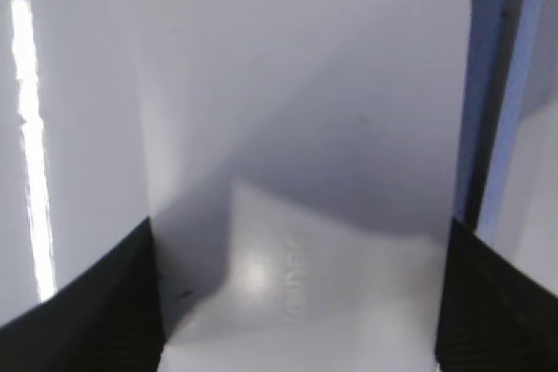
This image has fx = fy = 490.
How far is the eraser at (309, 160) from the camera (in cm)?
9.8
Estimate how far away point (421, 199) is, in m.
0.101
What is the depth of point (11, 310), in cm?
16.1
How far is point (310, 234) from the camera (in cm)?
10.4
